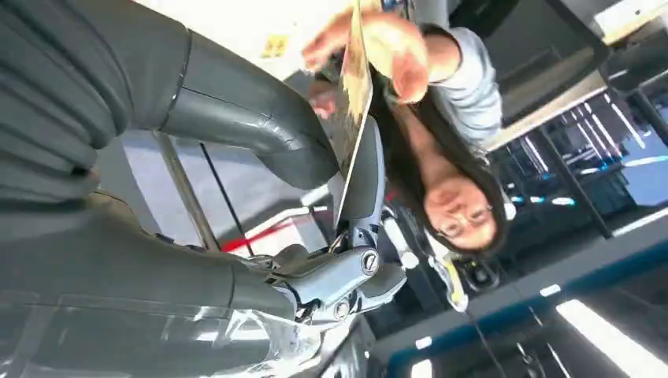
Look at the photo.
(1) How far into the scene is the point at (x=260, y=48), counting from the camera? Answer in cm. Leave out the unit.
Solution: 58
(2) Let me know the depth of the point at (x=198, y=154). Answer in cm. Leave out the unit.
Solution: 257
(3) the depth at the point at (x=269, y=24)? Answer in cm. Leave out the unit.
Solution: 54
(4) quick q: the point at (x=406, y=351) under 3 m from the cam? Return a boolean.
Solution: false
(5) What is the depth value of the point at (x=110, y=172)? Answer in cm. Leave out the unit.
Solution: 124
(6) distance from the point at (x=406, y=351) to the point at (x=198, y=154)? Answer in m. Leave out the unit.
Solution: 3.19
